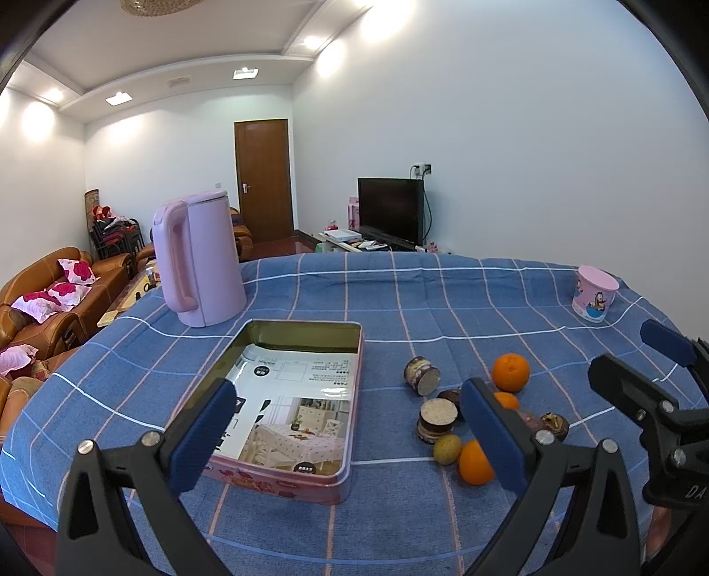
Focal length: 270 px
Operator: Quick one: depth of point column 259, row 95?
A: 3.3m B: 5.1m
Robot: A
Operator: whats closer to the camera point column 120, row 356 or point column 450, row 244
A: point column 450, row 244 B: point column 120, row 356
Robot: B
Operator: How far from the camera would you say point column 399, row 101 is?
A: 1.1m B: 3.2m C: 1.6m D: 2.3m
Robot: C
